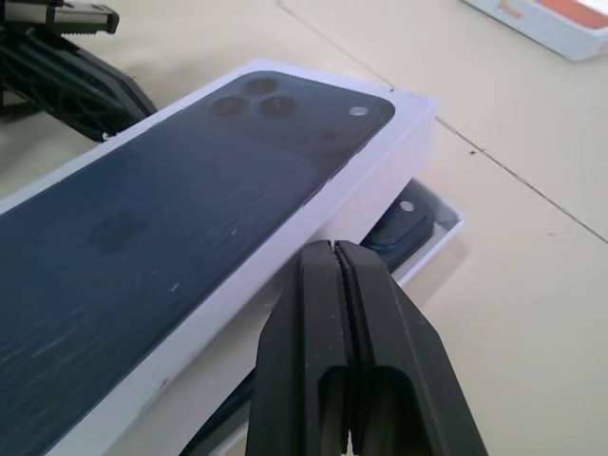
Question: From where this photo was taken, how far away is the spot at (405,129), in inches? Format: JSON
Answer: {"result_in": 4.6}

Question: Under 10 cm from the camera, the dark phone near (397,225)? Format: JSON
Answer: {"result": false}

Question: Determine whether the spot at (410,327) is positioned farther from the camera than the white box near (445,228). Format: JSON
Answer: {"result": false}

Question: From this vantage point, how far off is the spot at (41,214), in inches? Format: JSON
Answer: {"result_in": 4.3}

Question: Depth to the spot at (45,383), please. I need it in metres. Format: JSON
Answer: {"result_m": 0.074}

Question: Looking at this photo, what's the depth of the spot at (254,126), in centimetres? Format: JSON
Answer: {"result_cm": 13.1}

